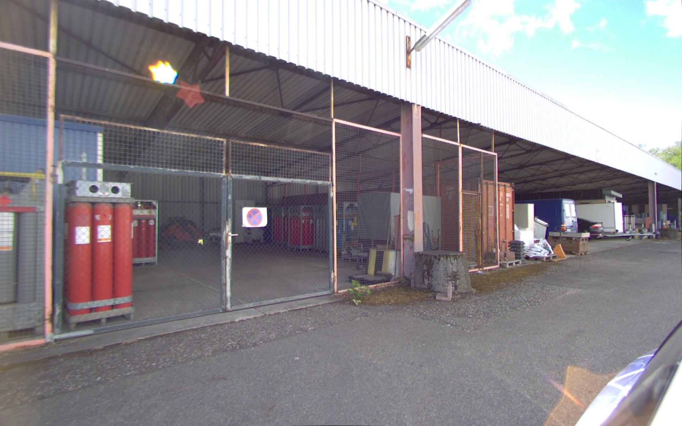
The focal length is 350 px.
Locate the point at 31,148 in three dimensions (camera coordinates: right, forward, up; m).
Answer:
(-4.58, 5.30, 0.87)

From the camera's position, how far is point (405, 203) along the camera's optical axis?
7.98 meters

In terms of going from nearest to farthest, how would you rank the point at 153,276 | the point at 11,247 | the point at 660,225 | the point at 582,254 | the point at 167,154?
the point at 11,247 → the point at 153,276 → the point at 582,254 → the point at 167,154 → the point at 660,225

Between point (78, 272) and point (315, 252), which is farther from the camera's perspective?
point (315, 252)

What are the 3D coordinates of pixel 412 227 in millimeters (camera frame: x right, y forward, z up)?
(1701, 7926, -389)

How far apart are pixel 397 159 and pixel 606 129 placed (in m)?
14.8

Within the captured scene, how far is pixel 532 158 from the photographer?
23276mm

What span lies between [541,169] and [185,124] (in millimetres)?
25764

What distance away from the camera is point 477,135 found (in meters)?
16.9

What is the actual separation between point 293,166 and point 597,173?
2809 cm

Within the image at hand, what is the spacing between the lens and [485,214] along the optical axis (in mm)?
11196

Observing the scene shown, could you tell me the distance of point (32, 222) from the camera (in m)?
4.23

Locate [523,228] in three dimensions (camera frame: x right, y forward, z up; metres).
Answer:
(6.91, 13.05, -0.69)

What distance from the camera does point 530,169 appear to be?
89.2 feet

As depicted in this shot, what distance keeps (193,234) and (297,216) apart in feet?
17.9

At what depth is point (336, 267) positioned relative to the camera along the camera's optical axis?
33.0 feet

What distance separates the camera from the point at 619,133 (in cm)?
1817

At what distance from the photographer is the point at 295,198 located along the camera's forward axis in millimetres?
19319

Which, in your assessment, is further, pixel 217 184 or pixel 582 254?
pixel 217 184

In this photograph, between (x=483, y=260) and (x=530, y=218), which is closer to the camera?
(x=483, y=260)

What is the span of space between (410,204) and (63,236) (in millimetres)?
6193

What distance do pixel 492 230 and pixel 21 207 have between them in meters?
11.3

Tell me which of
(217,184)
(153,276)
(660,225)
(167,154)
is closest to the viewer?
(153,276)
